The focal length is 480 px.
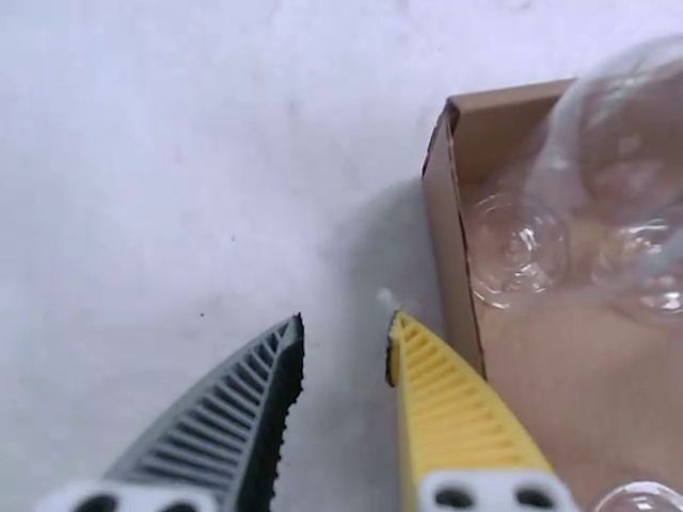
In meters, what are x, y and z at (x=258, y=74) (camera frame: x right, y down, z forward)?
(-0.024, -0.059, 0.162)

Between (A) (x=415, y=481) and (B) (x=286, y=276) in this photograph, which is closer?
(A) (x=415, y=481)

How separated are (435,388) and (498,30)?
0.126m

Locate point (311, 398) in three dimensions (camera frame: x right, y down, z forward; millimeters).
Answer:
(-6, 44, 147)

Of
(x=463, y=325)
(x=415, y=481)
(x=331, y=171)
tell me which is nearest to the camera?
(x=415, y=481)

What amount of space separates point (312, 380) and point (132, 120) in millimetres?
102

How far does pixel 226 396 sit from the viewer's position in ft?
0.322

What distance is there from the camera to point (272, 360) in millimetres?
110

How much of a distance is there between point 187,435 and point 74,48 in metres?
0.140

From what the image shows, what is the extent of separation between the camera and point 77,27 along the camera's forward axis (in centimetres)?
16.4

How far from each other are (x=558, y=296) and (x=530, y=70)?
7.5 cm

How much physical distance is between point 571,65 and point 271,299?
0.126 metres

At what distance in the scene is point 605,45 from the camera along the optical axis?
0.164 meters

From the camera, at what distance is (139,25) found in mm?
164

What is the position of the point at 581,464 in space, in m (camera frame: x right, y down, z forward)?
(0.072, 0.062, 0.141)

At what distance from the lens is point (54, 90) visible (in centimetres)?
16.1

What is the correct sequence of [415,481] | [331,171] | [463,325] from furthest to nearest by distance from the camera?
[331,171], [463,325], [415,481]

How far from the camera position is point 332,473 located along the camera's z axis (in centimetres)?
14.4

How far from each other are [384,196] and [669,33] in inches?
4.49

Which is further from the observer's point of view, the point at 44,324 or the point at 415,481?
the point at 44,324

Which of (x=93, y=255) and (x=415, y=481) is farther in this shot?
(x=93, y=255)

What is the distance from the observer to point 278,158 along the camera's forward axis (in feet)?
0.518

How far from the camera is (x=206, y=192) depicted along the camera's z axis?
156 mm
